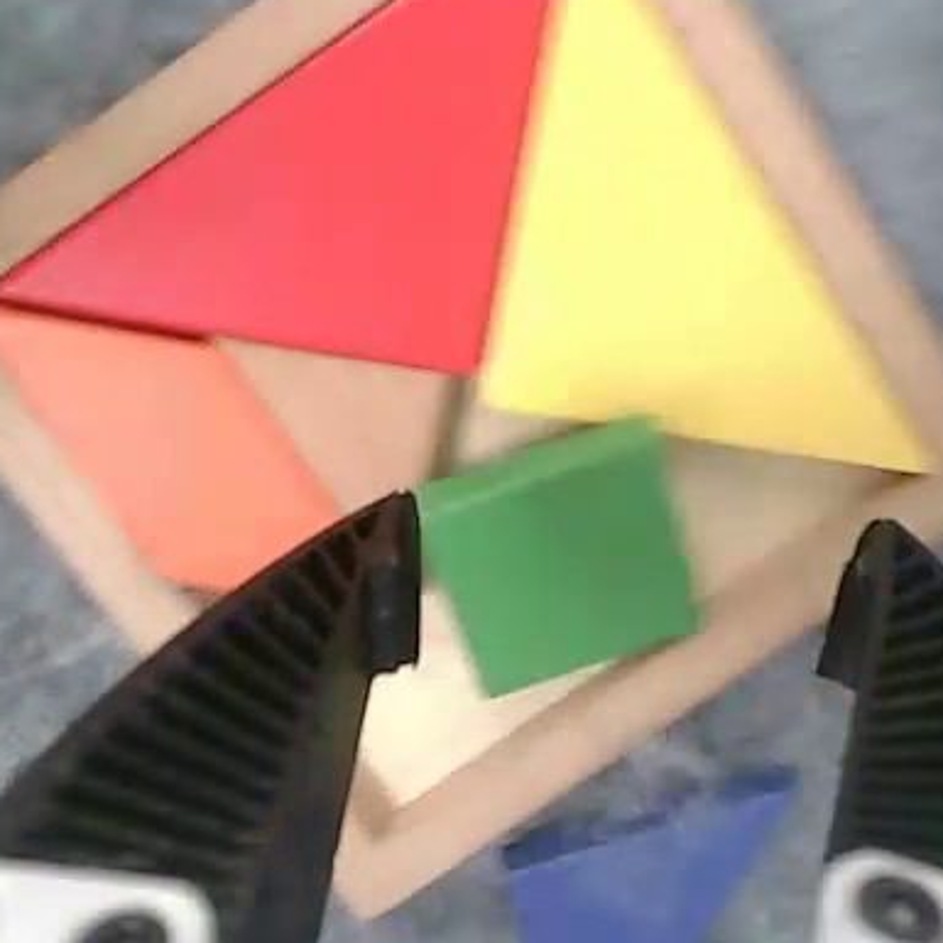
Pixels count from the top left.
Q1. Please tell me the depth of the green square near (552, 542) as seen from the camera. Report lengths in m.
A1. About 0.16 metres

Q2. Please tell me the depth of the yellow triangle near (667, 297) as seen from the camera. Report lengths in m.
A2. About 0.16 metres

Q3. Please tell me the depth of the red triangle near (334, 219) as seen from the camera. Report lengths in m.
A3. About 0.16 metres

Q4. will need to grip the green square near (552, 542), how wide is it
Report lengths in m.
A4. About 0.04 metres

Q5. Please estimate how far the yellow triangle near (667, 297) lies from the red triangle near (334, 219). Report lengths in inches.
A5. About 2 inches

